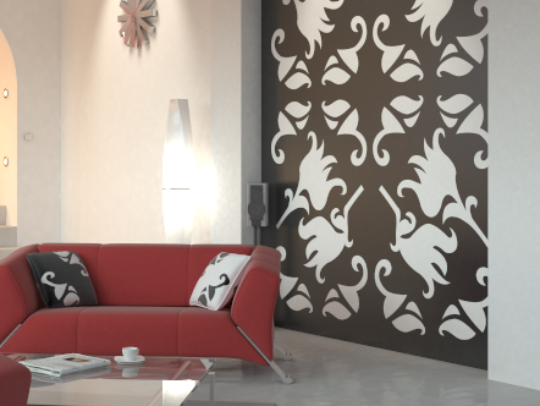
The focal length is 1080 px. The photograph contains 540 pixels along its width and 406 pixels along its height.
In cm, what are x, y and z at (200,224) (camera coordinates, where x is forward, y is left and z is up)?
(918, 59, -18)

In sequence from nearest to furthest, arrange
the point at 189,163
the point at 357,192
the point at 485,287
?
the point at 485,287
the point at 357,192
the point at 189,163

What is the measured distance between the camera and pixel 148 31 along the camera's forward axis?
9.62 metres

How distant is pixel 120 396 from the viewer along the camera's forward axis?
4698 millimetres

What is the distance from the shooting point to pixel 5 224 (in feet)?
36.0

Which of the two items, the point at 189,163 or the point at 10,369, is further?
the point at 189,163

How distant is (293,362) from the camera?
7034 mm

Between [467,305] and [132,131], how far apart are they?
13.6ft

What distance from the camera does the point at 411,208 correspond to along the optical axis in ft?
24.0

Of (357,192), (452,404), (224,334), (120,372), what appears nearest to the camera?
(120,372)

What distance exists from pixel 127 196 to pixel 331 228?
9.23ft

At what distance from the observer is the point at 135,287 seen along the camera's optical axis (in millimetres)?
6972

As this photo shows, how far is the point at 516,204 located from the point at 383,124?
1.38 m

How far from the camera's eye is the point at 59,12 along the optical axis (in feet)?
36.1

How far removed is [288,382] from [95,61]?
508 centimetres

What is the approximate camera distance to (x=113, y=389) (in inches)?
191

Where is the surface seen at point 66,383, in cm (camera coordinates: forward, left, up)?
(496, 93, -82)

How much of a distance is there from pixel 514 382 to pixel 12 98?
628 cm

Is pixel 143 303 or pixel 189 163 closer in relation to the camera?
pixel 143 303

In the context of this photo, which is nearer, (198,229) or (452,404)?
(452,404)

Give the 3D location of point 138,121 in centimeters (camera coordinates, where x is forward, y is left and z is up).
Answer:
(990, 121, 75)

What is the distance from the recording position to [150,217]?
32.1 feet

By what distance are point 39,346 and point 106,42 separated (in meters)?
4.62
